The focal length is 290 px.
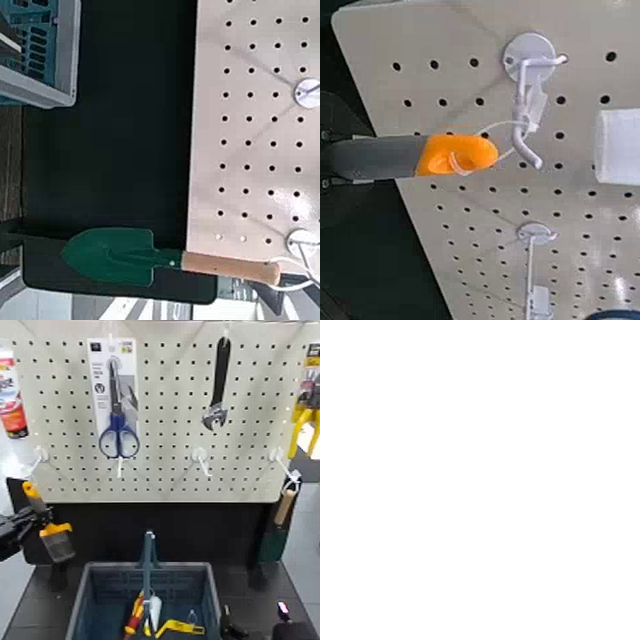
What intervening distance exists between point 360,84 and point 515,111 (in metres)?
0.144

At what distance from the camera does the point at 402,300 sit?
19.52 inches

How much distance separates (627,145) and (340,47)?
0.660 feet

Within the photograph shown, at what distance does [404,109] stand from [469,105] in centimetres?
5.4

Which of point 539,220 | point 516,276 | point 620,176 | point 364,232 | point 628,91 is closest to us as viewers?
point 620,176

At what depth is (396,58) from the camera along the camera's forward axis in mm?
206

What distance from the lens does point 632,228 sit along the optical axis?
25.8 centimetres

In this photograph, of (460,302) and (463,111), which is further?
(460,302)

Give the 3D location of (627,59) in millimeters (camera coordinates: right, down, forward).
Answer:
(90, -62, 173)

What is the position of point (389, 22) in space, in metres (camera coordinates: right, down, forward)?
(-0.059, -0.091, 0.192)

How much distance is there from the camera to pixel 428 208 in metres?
0.300

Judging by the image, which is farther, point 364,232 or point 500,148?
point 364,232

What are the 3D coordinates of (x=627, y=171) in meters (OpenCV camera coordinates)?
(0.055, 0.004, 0.106)

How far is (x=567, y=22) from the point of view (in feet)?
0.553

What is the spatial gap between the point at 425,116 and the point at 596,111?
0.128 meters

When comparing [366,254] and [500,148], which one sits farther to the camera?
[366,254]

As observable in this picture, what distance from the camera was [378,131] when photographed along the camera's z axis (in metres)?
0.251

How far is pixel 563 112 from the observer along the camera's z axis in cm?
20.4

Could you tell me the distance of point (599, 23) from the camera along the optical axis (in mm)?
165

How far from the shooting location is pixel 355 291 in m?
0.509

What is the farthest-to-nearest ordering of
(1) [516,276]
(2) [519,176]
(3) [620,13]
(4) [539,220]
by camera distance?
1. (1) [516,276]
2. (4) [539,220]
3. (2) [519,176]
4. (3) [620,13]

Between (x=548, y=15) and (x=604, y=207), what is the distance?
0.166m

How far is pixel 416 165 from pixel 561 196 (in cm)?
17.0
